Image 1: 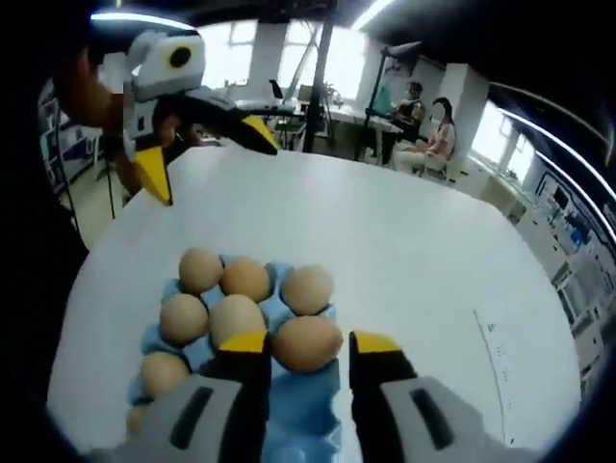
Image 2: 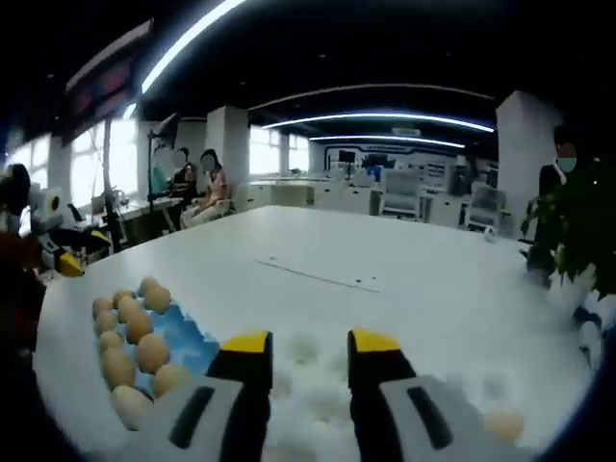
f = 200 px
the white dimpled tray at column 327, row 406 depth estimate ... 13.4 centimetres
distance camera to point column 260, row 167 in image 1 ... 41.4 centimetres
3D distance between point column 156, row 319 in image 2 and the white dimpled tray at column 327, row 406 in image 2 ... 22.3 centimetres
